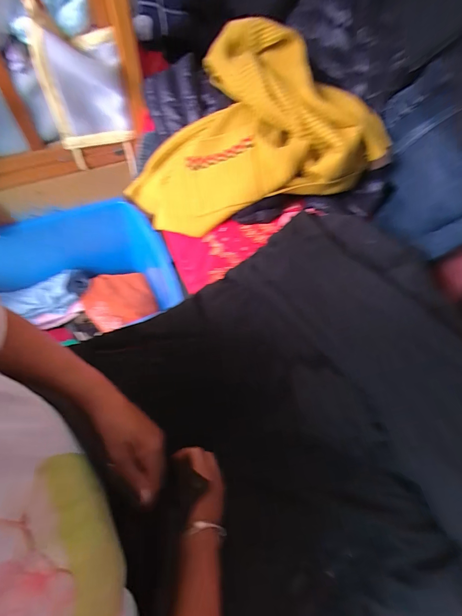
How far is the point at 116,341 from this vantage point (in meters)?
0.483

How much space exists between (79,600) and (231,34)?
2.619 ft

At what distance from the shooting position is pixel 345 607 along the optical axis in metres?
0.331

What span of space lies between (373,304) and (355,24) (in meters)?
0.615

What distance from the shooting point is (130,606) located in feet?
0.813

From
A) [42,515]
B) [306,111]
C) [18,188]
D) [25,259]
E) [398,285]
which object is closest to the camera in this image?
[42,515]

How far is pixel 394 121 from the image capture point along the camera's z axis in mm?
600

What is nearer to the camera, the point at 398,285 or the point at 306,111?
the point at 398,285

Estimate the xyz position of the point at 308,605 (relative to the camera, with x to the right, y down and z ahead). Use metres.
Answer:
(0.084, 0.320, 0.335)

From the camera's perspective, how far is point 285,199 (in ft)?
2.009

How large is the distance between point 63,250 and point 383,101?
0.871m

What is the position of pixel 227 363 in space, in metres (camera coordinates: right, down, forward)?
(-0.005, 0.085, 0.477)

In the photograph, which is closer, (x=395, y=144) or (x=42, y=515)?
(x=42, y=515)

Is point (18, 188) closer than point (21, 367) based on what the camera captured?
No

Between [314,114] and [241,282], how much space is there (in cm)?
34.3

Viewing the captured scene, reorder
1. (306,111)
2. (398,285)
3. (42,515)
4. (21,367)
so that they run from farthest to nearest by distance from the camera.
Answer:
(306,111)
(398,285)
(21,367)
(42,515)

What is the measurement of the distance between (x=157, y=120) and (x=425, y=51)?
1.736ft

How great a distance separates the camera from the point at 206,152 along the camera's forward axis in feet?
2.043

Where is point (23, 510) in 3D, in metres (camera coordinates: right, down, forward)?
(-0.127, 0.125, 0.191)

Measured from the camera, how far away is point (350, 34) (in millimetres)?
656

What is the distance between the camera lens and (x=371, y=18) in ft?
1.962

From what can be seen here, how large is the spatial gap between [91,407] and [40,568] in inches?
6.19

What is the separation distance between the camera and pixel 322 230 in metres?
0.533
